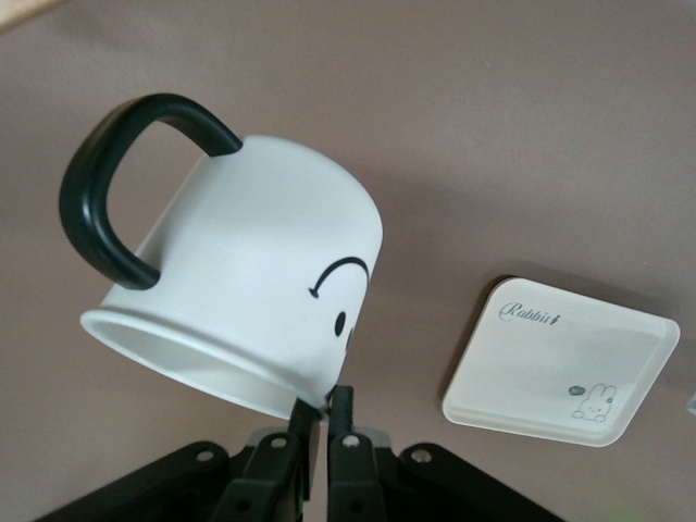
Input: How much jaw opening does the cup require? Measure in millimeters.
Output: It's about 99 millimeters across.
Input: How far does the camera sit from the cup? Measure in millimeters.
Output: About 119 millimeters.
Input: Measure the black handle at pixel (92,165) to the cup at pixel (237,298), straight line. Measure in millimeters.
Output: Best guess: 48 millimeters.
